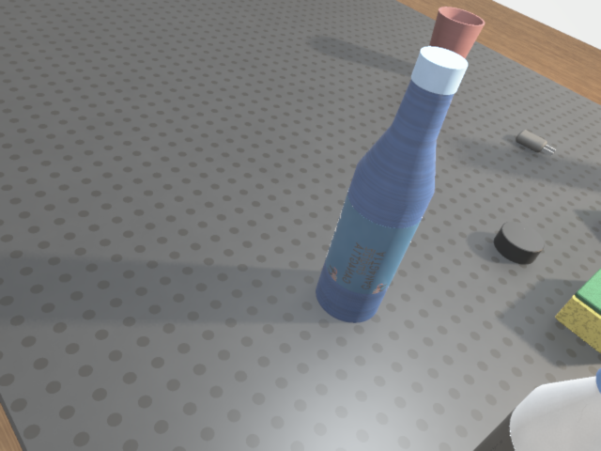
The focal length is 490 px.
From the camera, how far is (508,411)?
1.293 ft

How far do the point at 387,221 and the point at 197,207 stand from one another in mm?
226

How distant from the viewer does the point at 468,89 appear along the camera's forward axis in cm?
86.7

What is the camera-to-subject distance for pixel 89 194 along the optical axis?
0.483 meters

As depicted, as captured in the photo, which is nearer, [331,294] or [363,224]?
[363,224]

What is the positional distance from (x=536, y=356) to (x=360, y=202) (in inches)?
9.27

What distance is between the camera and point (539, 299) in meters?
0.499

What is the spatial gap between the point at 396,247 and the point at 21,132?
1.409ft

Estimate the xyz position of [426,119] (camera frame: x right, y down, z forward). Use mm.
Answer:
(81, -67, 311)

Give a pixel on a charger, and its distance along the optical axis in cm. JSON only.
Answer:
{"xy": [534, 143], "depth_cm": 73.1}

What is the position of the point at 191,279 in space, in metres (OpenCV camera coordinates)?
(-0.096, 0.048, 0.429)

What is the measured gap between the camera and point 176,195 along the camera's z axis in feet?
1.662

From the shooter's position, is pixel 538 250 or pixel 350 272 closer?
pixel 350 272

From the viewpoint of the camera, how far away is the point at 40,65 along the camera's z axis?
0.644 metres

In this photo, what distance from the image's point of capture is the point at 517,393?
409mm

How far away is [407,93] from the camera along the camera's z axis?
314 millimetres

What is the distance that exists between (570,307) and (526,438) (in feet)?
0.858

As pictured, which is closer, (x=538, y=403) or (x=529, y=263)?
(x=538, y=403)
